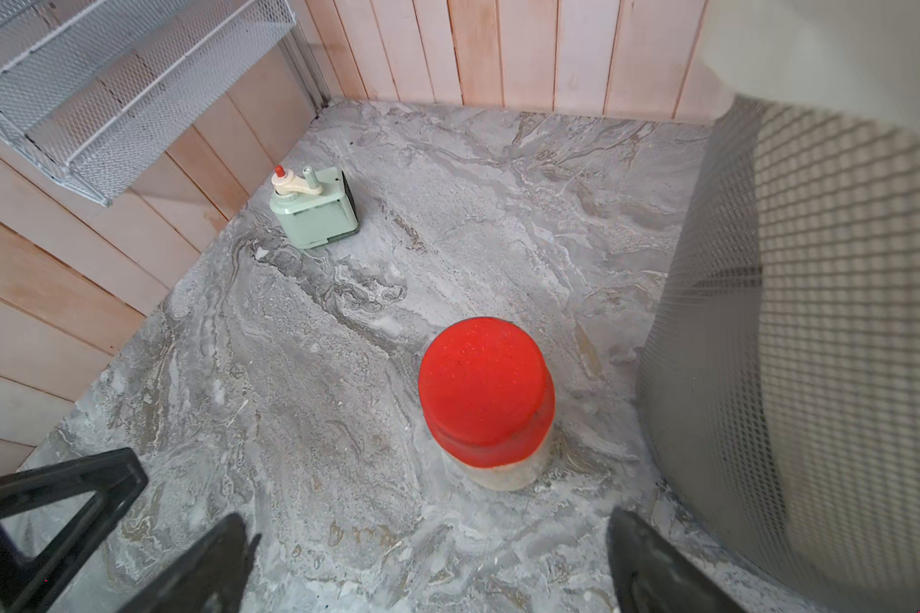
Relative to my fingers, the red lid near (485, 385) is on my right.
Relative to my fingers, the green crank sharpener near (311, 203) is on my left.
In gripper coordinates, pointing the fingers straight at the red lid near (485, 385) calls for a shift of 2.4cm right and 2.0cm down.
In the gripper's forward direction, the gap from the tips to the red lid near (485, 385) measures 8.9cm.
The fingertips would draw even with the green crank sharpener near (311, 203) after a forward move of 35.9cm.
